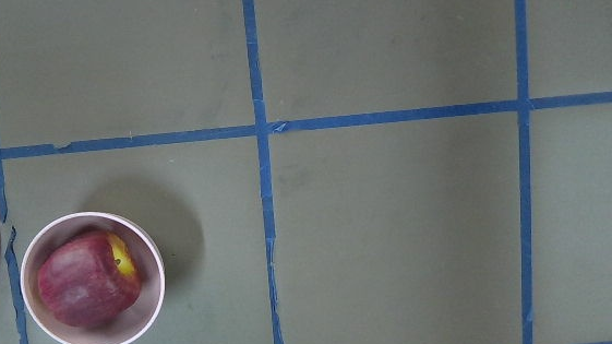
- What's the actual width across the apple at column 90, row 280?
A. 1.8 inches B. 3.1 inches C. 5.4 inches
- B
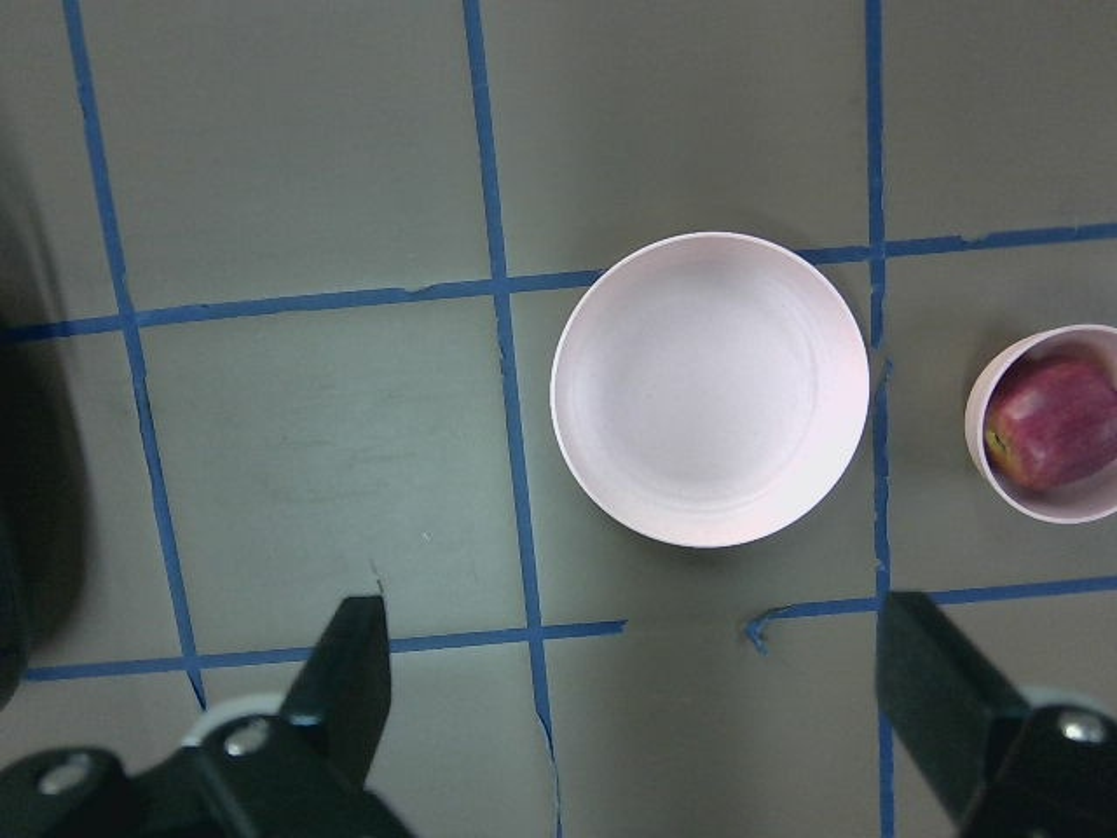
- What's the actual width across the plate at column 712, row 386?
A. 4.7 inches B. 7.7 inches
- B
